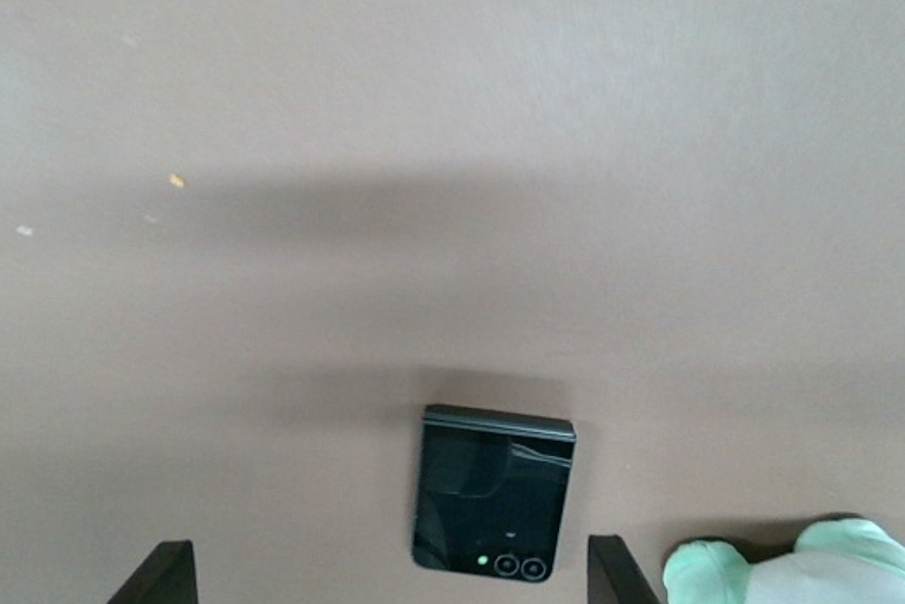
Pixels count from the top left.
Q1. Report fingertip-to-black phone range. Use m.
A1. It measures 0.148m.

